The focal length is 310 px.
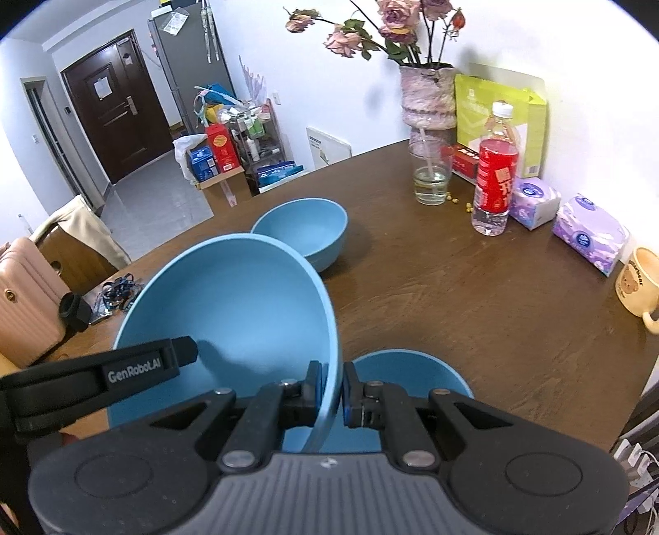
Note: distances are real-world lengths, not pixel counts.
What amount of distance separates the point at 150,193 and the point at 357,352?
3.570 m

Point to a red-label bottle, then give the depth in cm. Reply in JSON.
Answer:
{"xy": [494, 173], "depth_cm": 37.9}

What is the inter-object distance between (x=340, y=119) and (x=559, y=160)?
3.071ft

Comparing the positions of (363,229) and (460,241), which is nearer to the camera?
(460,241)

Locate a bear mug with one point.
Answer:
[639,284]

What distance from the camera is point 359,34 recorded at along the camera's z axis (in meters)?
0.444

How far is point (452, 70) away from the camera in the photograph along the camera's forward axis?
0.478m

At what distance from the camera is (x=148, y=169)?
3.606m

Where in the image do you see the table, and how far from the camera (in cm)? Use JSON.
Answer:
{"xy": [474, 296], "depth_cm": 39.8}

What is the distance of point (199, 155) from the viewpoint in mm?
1765

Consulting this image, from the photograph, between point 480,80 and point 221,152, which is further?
point 221,152

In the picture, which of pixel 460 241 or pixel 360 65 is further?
pixel 360 65

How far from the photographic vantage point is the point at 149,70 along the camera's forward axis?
291.5 cm

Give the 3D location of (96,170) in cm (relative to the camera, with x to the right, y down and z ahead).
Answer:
(-350.4, -187.4, 325.9)

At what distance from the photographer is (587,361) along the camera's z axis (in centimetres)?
29.4

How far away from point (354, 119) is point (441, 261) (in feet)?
2.821

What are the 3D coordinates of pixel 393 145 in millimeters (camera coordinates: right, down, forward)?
(170, -420, 764)

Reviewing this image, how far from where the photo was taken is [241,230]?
0.597 meters

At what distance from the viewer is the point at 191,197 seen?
2541 mm

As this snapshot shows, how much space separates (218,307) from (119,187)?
4844 millimetres
